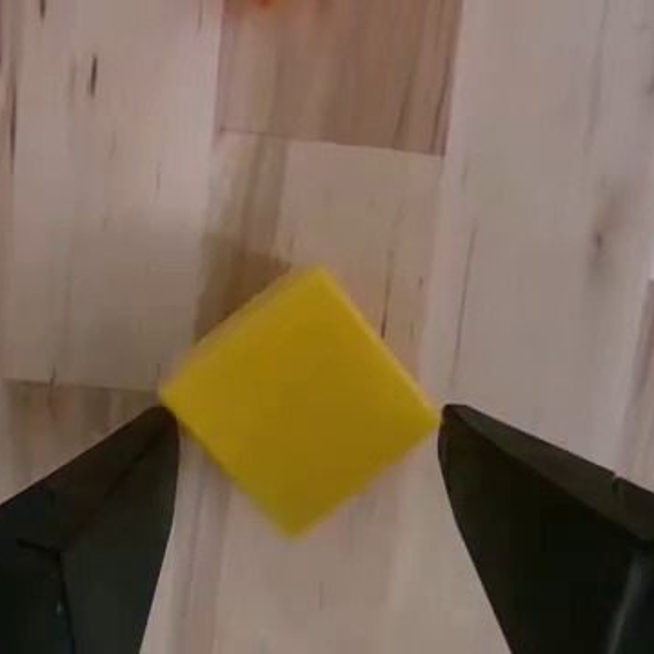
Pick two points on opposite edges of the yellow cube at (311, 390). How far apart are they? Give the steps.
Real span ≈ 2.9 cm
Endpoints: (220, 464), (378, 337)
Span in the image = √((378 - 220)² + (464 - 337)²) = 203 px
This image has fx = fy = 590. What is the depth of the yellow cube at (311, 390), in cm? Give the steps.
Distance from the camera = focal length · real span / span in the image = 590 · 2.9 / 203 = 8.4 cm
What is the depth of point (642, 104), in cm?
11.3
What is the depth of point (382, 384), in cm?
8.6
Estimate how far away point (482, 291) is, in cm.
11.5
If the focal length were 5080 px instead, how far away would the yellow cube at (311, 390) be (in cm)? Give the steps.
Distance from the camera = focal length · real span / span in the image = 5080 · 2.9 / 203 = 72.6 cm
